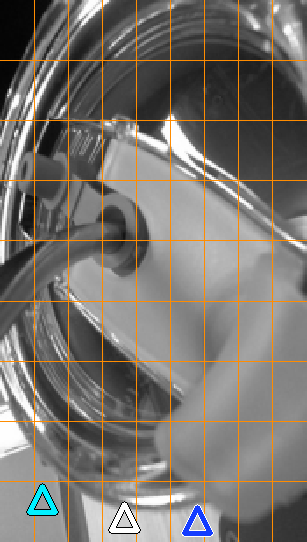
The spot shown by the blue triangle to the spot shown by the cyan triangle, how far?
Around 159.8 cm, point to point.
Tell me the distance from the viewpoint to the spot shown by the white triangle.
Looks like 33.6 cm.
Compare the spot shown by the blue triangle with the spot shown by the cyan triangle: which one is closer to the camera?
The spot shown by the blue triangle is nearer.
